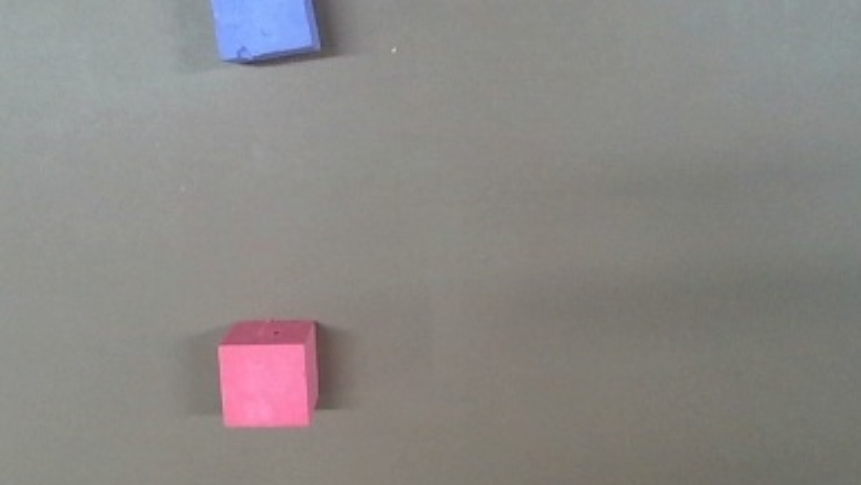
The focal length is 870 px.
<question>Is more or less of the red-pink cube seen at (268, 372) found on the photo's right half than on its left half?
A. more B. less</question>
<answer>B</answer>
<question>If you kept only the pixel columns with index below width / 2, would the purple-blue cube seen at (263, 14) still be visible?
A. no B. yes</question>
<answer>B</answer>
